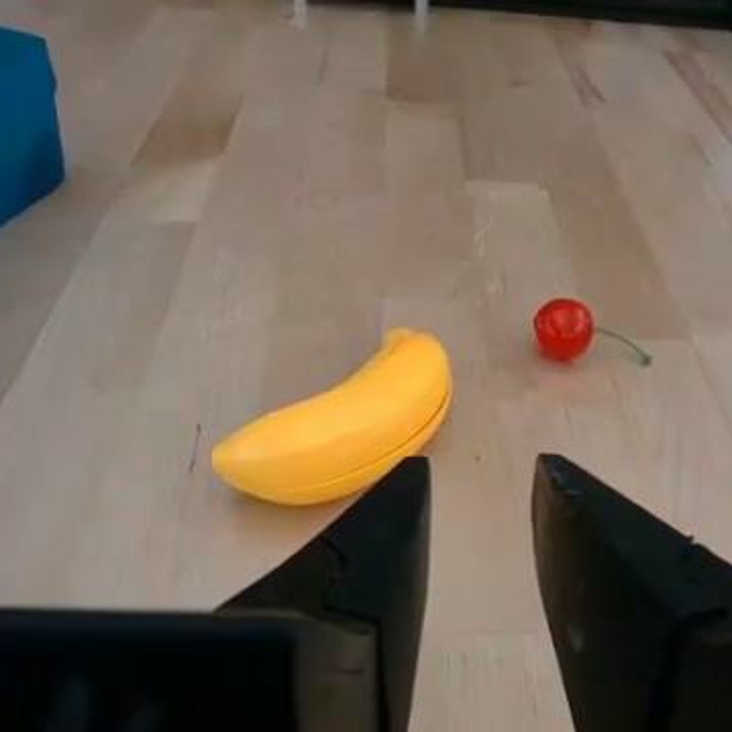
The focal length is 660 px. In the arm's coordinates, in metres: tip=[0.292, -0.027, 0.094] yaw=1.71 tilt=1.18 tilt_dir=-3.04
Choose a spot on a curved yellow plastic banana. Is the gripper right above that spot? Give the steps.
Curved yellow plastic banana: at (337, 421)
Where the gripper would land: (416, 720)
Gap right in the image: about -0.028 m
Gap up in the image: about 0.078 m
Image right, in the arm's axes = (cos(yaw), sin(yaw)) = (cos(1.71), sin(1.71)) = (-0.139, 0.990)
Image up, in the arm's axes = (-sin(yaw), cos(yaw)) = (-0.990, -0.139)
Move = gap right * image right + gap up * image up = -0.028 * (-0.139, 0.990) + 0.078 * (-0.990, -0.139) = (-0.073, -0.039) m
Goal = tip + move = (0.292, -0.027) + (-0.073, -0.039) = (0.219, -0.066) m
Length of the move = sqrt((-0.073)^2 + (-0.039)^2) = 0.083 m
Lined up (within 0.02 m)? 0.083 >= 0.02, so no
